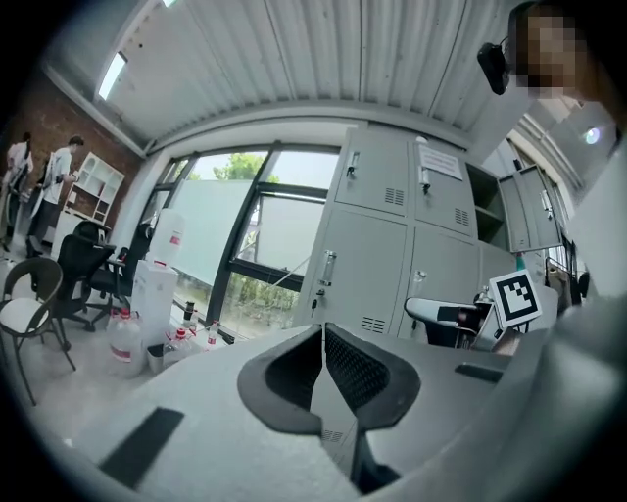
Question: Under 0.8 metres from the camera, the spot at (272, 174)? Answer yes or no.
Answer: no

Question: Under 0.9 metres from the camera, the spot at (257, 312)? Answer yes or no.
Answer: no

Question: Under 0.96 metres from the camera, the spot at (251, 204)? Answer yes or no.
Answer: no

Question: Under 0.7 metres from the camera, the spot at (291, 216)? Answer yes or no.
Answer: no

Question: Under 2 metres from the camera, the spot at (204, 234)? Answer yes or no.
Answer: yes

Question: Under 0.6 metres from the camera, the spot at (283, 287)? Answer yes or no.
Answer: no

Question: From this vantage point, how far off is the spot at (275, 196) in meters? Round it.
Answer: 1.4 metres

